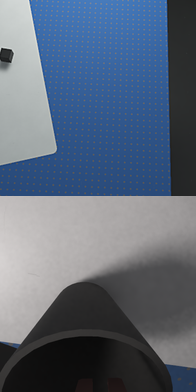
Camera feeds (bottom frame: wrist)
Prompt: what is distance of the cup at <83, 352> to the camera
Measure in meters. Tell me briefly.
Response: The cup at <83, 352> is at a depth of 0.152 m.

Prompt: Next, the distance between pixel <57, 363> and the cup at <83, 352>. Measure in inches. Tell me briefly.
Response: The segment joining pixel <57, 363> and the cup at <83, 352> has a length of 1.1 in.

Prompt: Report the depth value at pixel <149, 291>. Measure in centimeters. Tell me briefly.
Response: Pixel <149, 291> has a depth from the camera of 16.5 cm.

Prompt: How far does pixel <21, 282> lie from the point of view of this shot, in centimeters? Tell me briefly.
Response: Along the camera's viewing axis, pixel <21, 282> is 15.3 cm out.

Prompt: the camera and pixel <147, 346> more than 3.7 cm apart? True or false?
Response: true

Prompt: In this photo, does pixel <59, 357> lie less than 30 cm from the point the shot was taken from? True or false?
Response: true

